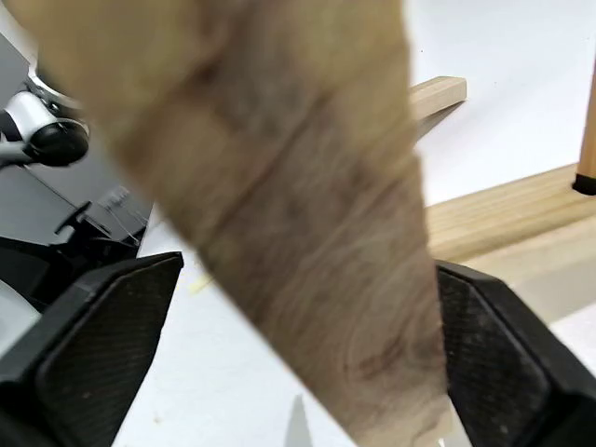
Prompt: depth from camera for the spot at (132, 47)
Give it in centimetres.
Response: 4.5 centimetres

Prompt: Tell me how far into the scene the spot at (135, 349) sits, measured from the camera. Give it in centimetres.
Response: 7.3 centimetres

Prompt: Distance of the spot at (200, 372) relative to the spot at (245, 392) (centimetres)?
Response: 4.6 centimetres

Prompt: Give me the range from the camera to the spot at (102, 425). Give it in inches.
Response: 2.4 inches

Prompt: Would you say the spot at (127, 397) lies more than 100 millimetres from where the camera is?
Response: No

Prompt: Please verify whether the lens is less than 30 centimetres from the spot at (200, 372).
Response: Yes

